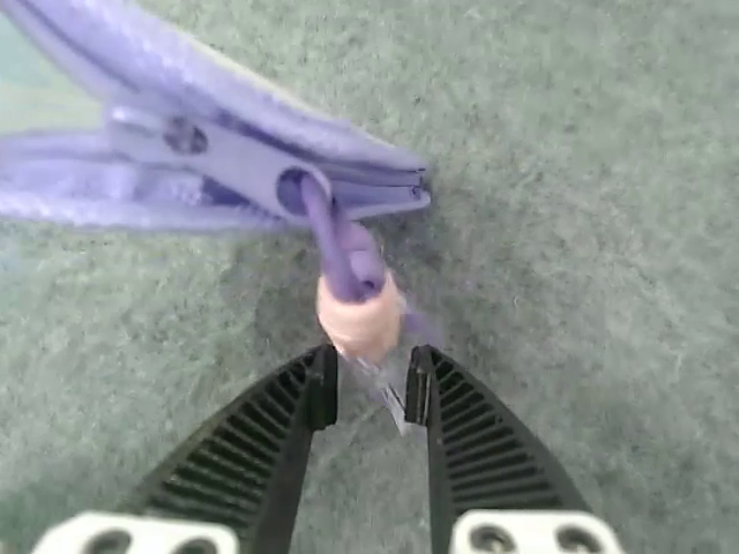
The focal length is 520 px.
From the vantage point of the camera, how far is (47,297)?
262 millimetres

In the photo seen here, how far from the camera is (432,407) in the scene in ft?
0.369

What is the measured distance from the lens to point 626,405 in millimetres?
218

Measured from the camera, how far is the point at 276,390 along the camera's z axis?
114 millimetres

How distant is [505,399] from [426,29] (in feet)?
0.714

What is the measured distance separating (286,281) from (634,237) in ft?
0.547

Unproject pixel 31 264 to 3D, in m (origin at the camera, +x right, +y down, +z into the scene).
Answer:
(-0.180, -0.007, 0.271)

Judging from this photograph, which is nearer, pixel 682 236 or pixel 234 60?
pixel 682 236

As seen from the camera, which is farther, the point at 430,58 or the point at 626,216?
the point at 430,58

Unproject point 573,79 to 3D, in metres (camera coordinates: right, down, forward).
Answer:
(0.105, -0.108, 0.285)

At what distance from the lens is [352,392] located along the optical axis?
0.751 ft

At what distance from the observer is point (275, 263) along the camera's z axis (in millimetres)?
258

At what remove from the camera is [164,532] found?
0.234ft

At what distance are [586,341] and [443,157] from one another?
0.116 meters

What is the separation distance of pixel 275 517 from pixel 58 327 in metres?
0.219

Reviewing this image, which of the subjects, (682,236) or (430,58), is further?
(430,58)

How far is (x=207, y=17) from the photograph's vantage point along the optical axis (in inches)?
12.92
